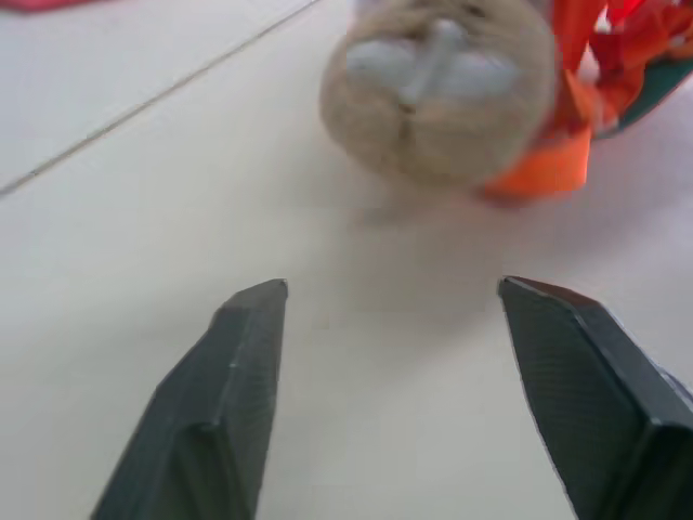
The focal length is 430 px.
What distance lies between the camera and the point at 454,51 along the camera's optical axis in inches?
5.33

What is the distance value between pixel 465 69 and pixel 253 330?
0.11 meters

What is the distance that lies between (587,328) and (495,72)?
96 millimetres

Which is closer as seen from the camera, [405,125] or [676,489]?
[676,489]

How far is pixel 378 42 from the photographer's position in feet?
0.46

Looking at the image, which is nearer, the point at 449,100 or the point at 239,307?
the point at 239,307

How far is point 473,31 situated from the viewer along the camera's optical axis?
0.14m

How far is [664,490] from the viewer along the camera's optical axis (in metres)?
0.06

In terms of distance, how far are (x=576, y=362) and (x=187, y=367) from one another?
0.06 meters

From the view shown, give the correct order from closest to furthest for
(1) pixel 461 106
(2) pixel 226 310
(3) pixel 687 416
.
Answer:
(3) pixel 687 416
(2) pixel 226 310
(1) pixel 461 106

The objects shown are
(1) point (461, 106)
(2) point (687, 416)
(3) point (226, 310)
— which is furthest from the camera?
(1) point (461, 106)

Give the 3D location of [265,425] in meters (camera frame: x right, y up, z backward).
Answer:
(-0.014, -0.029, -0.075)

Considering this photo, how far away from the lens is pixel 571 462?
7.1cm

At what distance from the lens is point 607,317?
0.234ft

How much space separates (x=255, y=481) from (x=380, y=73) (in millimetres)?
121

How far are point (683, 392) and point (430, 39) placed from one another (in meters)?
0.12

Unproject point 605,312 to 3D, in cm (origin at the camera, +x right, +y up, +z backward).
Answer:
(4.4, -0.9, -7.3)

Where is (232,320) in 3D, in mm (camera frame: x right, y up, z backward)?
(-20, -10, -75)

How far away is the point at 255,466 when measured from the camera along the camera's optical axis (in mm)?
70

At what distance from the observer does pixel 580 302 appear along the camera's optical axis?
0.247 ft

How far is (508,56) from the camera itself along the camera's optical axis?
0.439ft

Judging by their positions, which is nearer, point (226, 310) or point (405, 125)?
point (226, 310)

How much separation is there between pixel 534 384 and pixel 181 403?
66 millimetres
